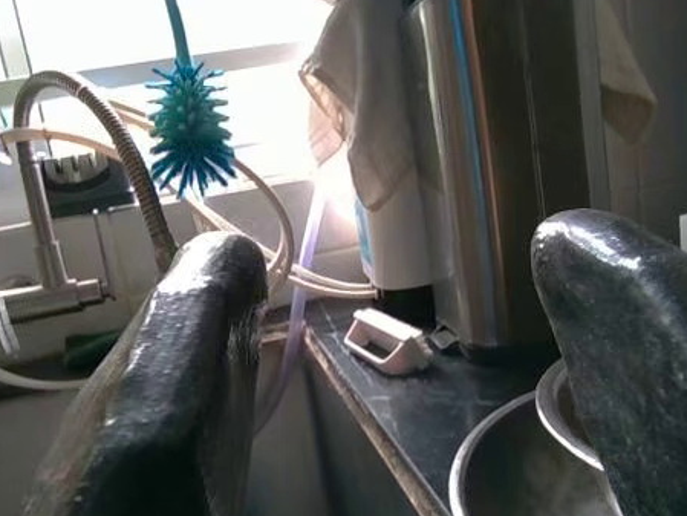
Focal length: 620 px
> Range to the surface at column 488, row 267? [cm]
The depth of the surface at column 488, row 267 is 38cm.
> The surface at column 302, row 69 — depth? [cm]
The range from the camera to the surface at column 302, row 69 is 47cm.
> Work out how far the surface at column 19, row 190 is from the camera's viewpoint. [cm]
From the lens, the surface at column 19, row 190 is about 55cm away.
